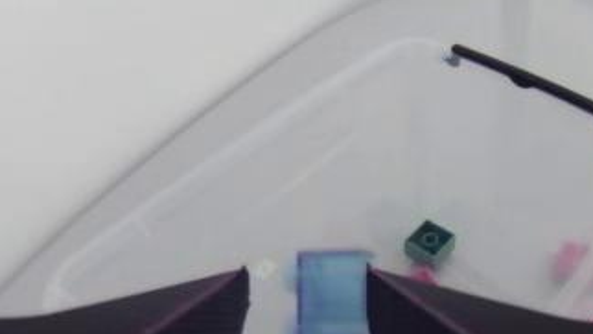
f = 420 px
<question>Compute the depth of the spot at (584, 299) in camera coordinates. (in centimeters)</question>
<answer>Around 12.0 centimeters.</answer>
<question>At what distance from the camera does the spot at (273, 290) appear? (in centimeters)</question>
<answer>The depth is 35.9 centimeters.</answer>
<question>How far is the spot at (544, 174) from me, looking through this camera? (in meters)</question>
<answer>Depth: 0.368 meters.</answer>
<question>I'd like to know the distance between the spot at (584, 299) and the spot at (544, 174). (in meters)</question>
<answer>The distance is about 0.290 meters.</answer>
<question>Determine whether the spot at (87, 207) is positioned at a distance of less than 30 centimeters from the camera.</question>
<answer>no</answer>
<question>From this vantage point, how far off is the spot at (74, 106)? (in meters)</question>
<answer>Maybe 0.454 meters.</answer>
